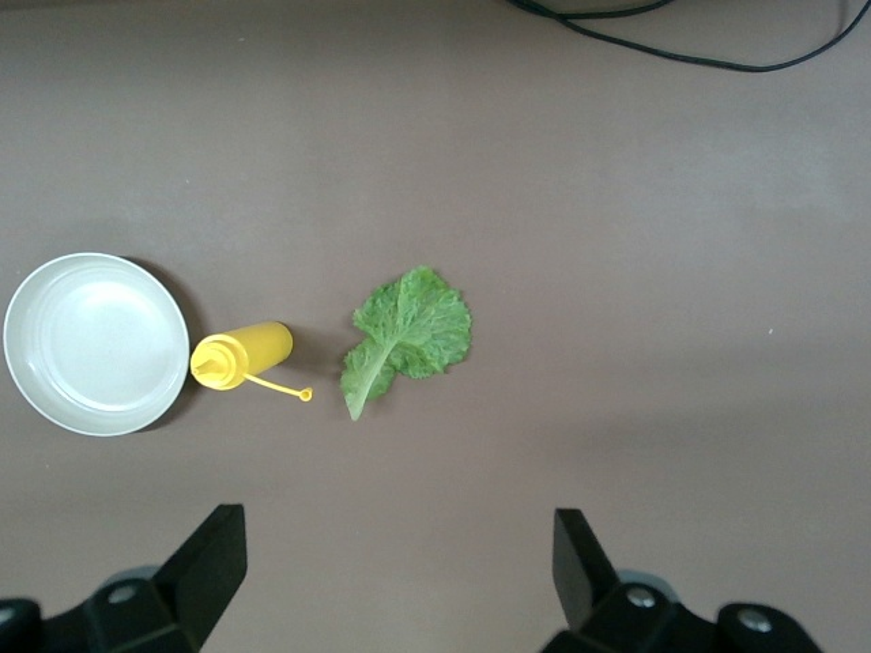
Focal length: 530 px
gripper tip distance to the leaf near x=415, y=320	40.0 cm
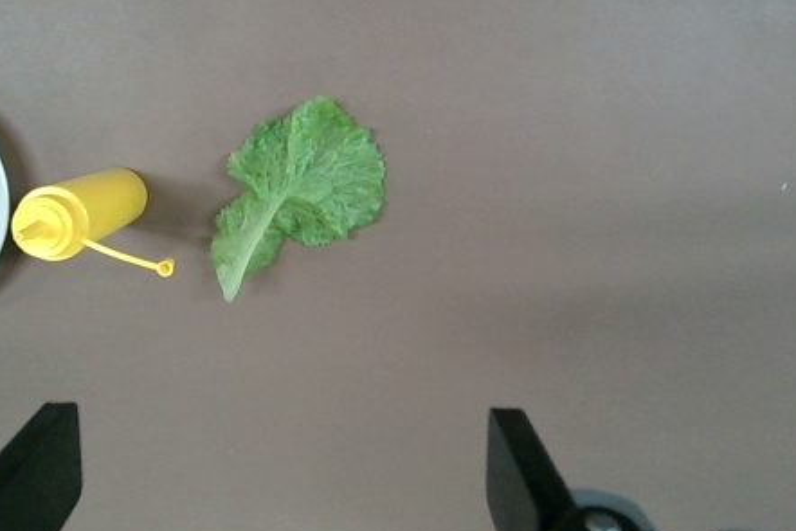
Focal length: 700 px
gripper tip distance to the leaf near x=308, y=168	39.4 cm
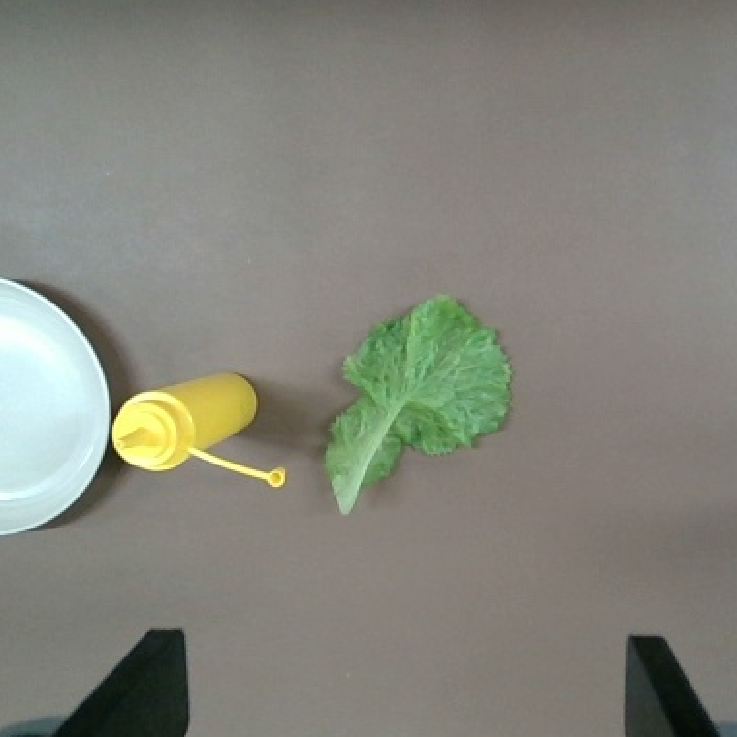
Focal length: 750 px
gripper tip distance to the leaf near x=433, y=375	39.9 cm
